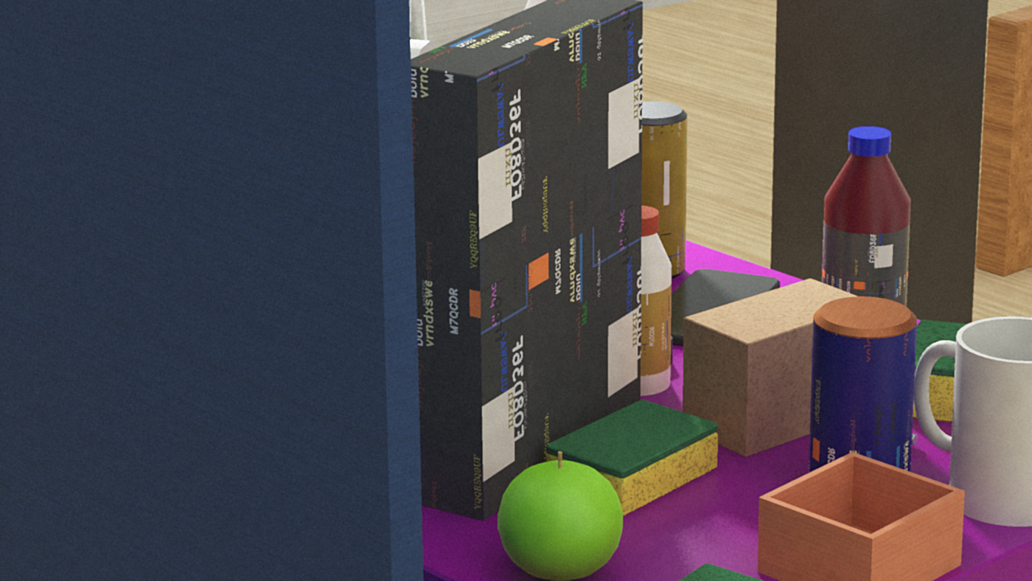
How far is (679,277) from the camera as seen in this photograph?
2195mm

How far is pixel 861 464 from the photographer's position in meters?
1.74

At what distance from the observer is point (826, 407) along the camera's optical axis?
5.836ft

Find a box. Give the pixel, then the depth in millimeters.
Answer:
(525,240), 1760 millimeters

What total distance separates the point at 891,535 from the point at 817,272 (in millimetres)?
1759

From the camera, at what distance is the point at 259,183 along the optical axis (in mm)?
1359

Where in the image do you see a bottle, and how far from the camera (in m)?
[867, 222], 1.988 m

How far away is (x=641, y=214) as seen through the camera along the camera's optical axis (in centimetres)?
194.1

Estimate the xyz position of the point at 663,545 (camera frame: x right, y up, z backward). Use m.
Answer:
(0.092, -0.160, -1.741)

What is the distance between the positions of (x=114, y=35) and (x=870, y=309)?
580mm

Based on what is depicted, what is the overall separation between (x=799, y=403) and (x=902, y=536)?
0.799 ft

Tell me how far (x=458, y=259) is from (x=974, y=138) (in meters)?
1.76

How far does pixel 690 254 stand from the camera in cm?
224.4

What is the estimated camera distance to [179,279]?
143.5 centimetres

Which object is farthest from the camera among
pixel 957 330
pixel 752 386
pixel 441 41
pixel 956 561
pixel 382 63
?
pixel 441 41

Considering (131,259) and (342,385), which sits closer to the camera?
(342,385)

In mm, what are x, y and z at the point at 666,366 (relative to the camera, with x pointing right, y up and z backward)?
(106, -54, -1973)

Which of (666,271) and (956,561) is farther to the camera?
(666,271)

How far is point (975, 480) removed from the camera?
176.4 centimetres
